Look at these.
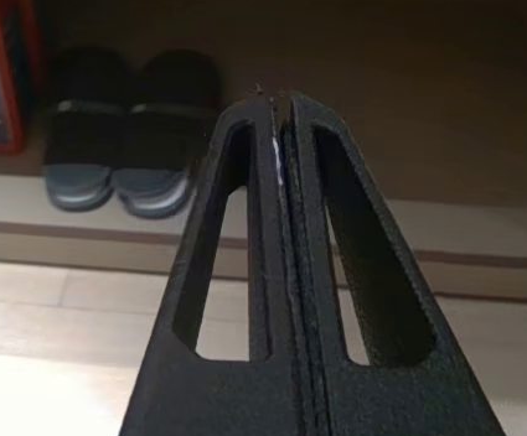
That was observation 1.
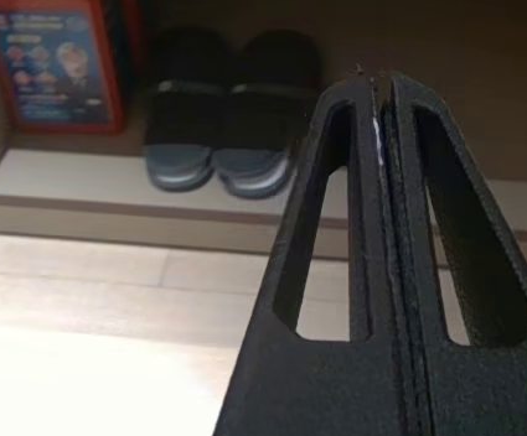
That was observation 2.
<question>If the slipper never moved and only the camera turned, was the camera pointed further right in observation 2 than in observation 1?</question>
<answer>No</answer>
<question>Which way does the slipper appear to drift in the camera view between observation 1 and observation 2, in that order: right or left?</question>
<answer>Right</answer>
